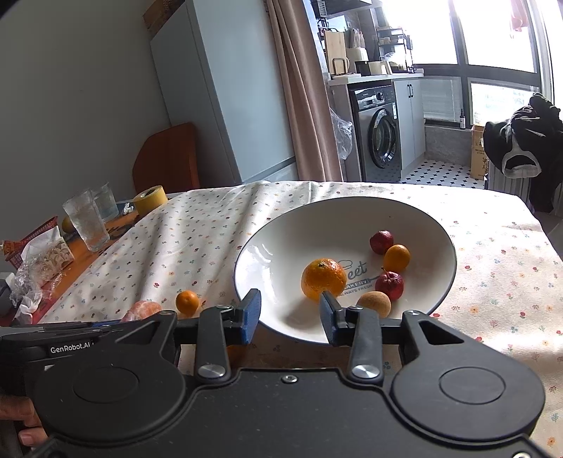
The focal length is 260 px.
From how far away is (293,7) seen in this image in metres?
0.89

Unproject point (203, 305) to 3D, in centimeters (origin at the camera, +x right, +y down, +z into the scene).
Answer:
(-9.1, 7.7, 26.0)

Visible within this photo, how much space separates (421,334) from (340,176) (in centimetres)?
133.4

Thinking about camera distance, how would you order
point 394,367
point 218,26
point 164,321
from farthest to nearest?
point 218,26 → point 394,367 → point 164,321

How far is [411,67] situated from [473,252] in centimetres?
258.2

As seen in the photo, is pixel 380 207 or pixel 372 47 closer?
pixel 380 207

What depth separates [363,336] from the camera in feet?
0.24

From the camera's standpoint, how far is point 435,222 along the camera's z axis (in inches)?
9.13

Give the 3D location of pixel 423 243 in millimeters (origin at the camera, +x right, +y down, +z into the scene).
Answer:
(131, 11, 234)

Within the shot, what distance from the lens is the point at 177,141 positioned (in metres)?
1.06

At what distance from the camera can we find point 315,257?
284 millimetres

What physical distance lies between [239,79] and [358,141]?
2.885 ft

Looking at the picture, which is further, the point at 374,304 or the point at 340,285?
the point at 340,285

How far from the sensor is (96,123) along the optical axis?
944mm

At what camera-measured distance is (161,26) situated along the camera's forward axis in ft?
2.85

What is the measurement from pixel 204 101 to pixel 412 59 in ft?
7.19

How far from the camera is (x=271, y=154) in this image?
1121 mm

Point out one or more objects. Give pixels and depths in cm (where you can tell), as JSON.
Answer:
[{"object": "white ceramic bowl", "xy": [267, 247], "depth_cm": 28.3}, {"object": "small brown kiwi-like fruit", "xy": [374, 304]}]
